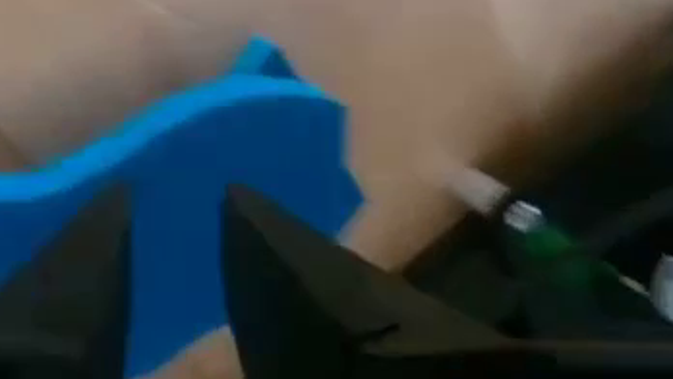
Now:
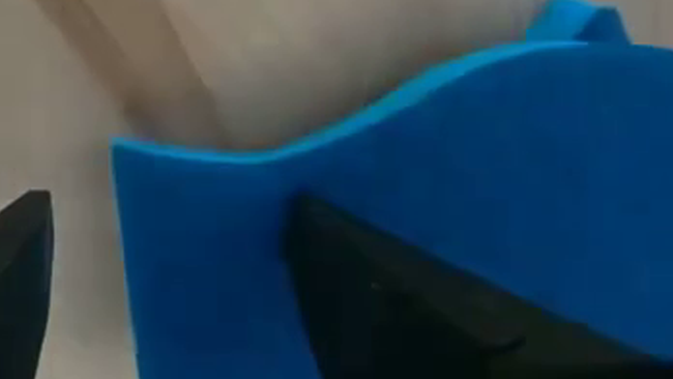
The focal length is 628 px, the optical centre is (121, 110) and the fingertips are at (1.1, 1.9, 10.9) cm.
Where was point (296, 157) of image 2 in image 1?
[52, 183]
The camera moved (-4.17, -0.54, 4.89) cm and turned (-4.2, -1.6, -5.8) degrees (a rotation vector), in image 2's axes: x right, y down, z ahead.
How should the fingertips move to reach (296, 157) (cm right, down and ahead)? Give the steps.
Same point in image 1: (52, 183)
Lens distortion: small
Corrected for the turn = (52, 183) rotated by (4.2, 1.6, 5.8) degrees = (65, 130)
Disparity in x = 65 − 296 = -231 px
Pixels from centre = 65 − 121 = -56 px
Depth = (focal length × move right − pixels from centre × move ahead) / disparity = (628 × (-4.17) − (-56) × 4.89) / (-231) = (-2618.76 − (-273.84)) / (-231) = -2344.92 / (-231) = 10.2 cm
Right of the camera = (x − centre x) × depth / focal length = (296 − 121) × 10.2 / 628 = 2.8 cm
Down from the camera = (y − centre y) × depth / focal length = (157 − 110) × 10.2 / 628 = 0.8 cm
From the fingertips = (right, down, depth) − fingertips = (2.8, 0.8, 10.2) − (1.1, 1.9, 10.9) = (1.7, -1.1, -0.7) cm
Between the fingers? maybe
